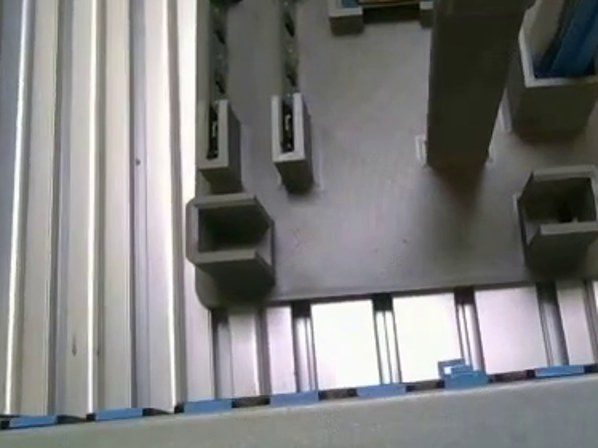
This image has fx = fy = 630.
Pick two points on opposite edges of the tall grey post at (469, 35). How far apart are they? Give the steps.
Physical size ≈ 2.9 cm
Edges: (433, 34), (517, 38)
Size in the image = √((517 − 433)² + (38 − 34)²) = 84 px
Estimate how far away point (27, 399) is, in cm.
29.8
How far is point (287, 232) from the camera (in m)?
0.309
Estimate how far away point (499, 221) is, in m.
0.309
